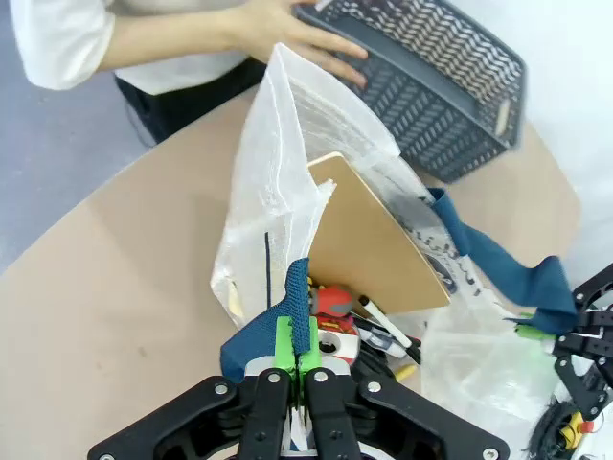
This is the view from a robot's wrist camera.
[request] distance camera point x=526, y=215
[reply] About 53.0 cm.
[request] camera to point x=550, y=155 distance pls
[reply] About 59.1 cm.
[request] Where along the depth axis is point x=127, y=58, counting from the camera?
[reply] About 32.5 cm.
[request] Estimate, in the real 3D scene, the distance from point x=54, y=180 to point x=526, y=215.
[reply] About 160.2 cm.
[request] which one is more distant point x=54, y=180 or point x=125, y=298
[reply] Point x=54, y=180.
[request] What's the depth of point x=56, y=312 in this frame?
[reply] About 33.1 cm.
